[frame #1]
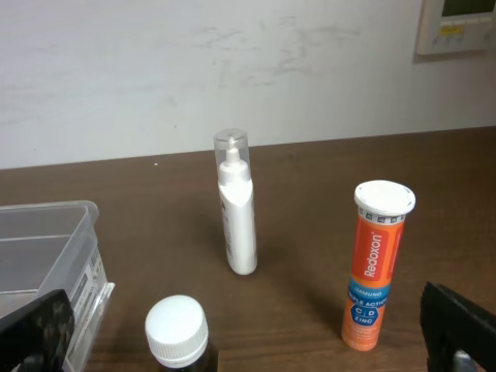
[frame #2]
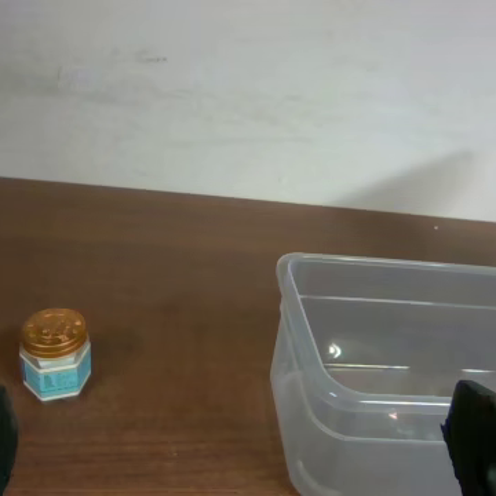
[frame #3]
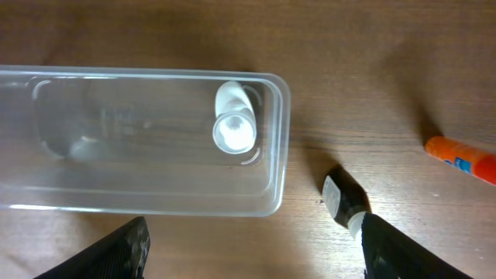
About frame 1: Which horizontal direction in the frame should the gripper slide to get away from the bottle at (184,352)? right
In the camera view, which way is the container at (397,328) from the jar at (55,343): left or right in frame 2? right
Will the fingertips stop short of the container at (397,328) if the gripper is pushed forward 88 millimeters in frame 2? yes
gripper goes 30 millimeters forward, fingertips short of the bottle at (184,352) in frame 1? yes
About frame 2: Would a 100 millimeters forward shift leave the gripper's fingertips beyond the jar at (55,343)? no
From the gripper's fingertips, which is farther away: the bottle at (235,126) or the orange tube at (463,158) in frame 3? the orange tube
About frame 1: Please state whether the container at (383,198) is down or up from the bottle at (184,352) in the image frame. up
